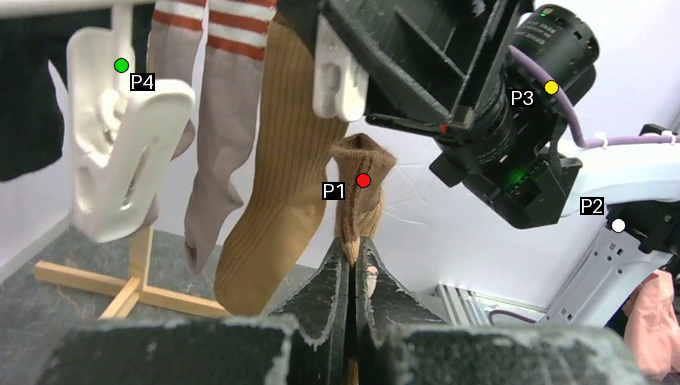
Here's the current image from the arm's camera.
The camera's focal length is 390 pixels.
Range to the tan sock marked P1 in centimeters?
11.7 centimeters

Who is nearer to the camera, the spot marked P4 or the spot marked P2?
The spot marked P4

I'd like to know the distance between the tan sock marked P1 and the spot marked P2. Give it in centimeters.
47.0 centimeters

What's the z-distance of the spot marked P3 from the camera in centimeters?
25.4 centimeters

